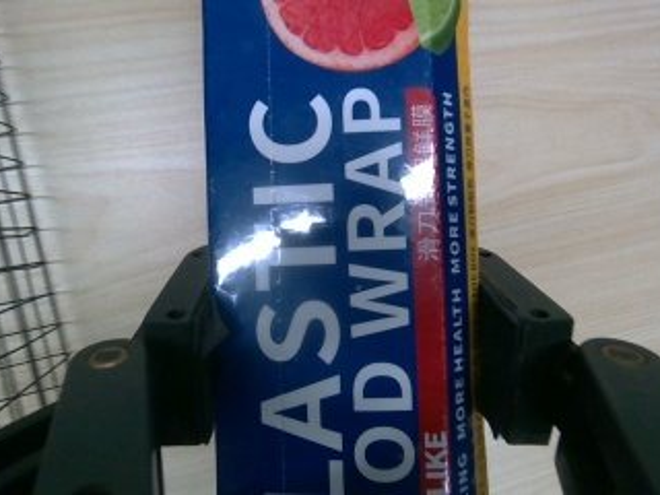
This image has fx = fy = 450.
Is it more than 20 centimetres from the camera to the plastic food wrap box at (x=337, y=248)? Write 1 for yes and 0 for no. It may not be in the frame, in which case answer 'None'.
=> 0
